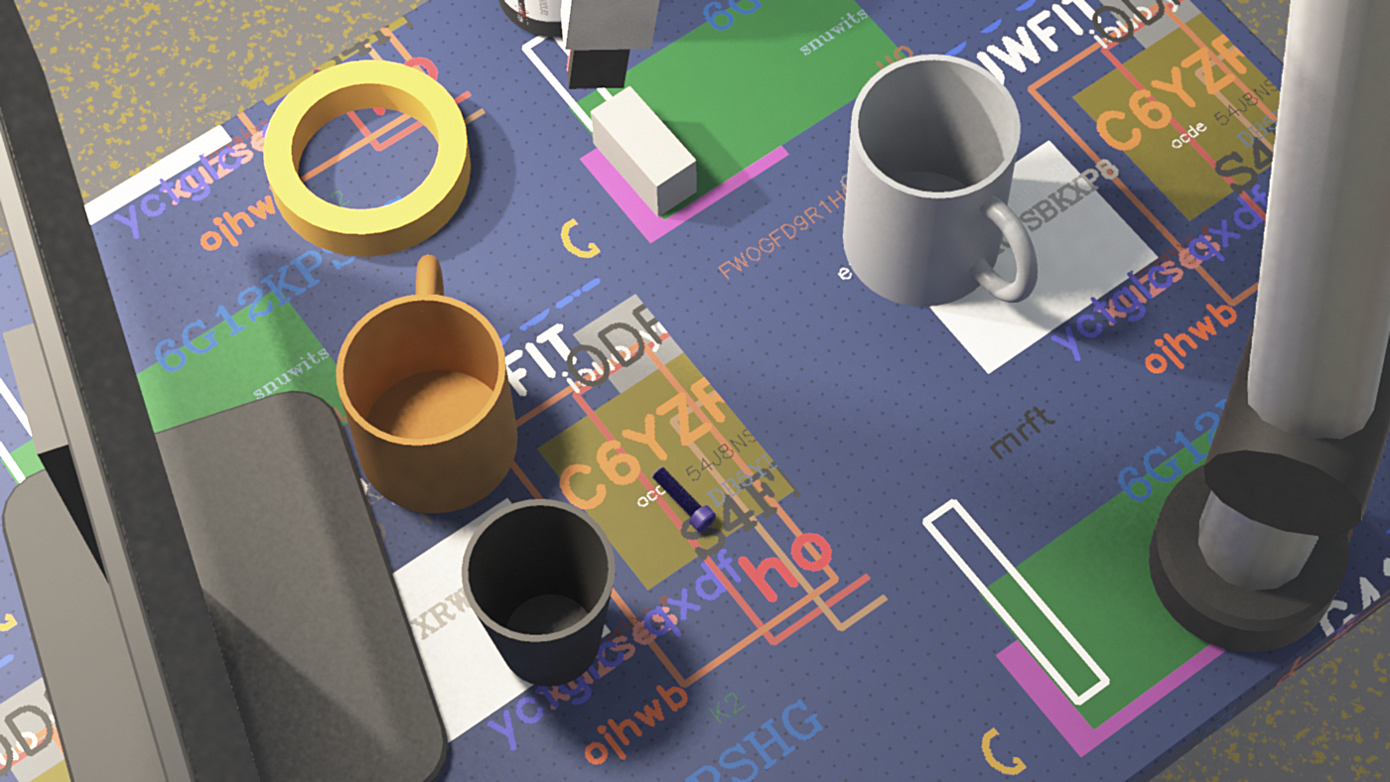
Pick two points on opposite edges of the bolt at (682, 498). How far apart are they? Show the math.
Actual size: about 3.9 cm
Edges: (655, 471), (709, 525)
Apparent size = sqrt((709 - 655)^2 + (525 - 471)^2) = 76 px
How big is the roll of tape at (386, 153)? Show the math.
Actual size: about 10.2 cm
Edges: (270, 183), (466, 134)
Apparent size = sqrt((466 - 270)^2 + (183 - 134)^2) = 202 px
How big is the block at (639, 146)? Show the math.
Actual size: about 6.4 cm
Edges: (602, 104), (685, 198)
Apparent size = sqrt((685 - 602)^2 + (198 - 104)^2) = 125 px
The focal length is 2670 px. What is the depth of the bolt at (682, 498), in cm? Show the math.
Depth = focal length * actual size / apparent size = 2670 * 3.9 / 76 = 137.0 cm
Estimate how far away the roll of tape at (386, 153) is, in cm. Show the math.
Depth = focal length * actual size / apparent size = 2670 * 10.2 / 202 = 134.8 cm
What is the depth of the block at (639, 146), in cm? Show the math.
Depth = focal length * actual size / apparent size = 2670 * 6.4 / 125 = 136.7 cm
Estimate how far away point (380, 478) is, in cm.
128.1
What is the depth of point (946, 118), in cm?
132.8
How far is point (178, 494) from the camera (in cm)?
129.4
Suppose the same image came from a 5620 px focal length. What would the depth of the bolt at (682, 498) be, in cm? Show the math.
Depth = focal length * actual size / apparent size = 5620 * 3.9 / 76 = 288.4 cm
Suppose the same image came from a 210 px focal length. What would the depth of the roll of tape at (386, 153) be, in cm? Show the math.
Depth = focal length * actual size / apparent size = 210 * 10.2 / 202 = 10.6 cm
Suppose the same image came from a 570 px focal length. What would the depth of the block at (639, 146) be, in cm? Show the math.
Depth = focal length * actual size / apparent size = 570 * 6.4 / 125 = 29.2 cm
